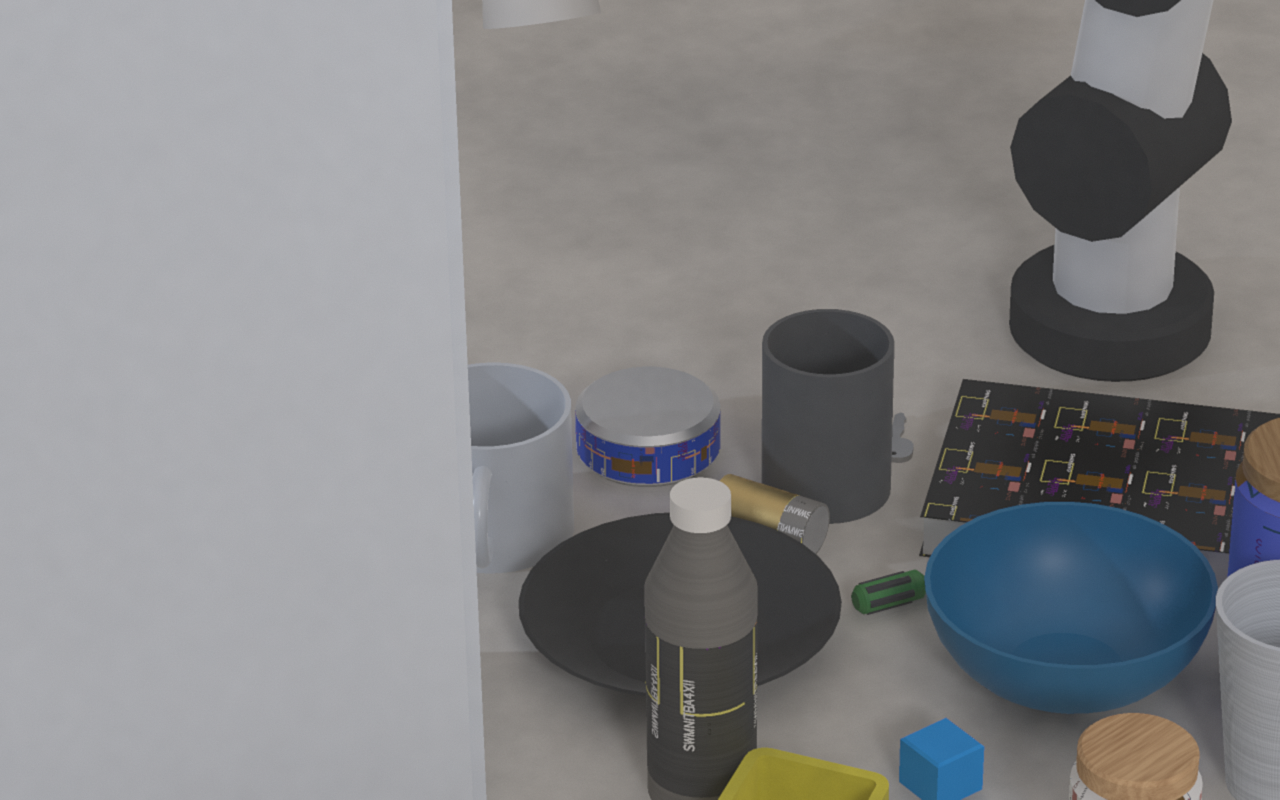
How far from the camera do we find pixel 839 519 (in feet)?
7.193

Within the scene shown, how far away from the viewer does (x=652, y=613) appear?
1912mm

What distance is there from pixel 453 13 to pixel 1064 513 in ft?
2.698

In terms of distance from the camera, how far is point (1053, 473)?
2.185 metres

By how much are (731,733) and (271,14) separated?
46.4 centimetres

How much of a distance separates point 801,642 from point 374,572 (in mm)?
302

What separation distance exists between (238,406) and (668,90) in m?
0.895

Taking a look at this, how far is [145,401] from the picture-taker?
1800mm

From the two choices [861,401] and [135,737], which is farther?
[861,401]

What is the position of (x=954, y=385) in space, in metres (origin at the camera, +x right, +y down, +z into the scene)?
(0.190, -0.009, 2.319)

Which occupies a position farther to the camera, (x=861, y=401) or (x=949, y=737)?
(x=861, y=401)

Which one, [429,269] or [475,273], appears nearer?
[429,269]

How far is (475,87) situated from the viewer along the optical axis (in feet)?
8.721

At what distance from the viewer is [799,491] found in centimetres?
218.6

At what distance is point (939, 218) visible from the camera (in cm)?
249.3

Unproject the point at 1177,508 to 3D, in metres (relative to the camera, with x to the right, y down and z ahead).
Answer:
(0.301, 0.061, 2.153)

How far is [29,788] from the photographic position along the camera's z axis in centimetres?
191.1
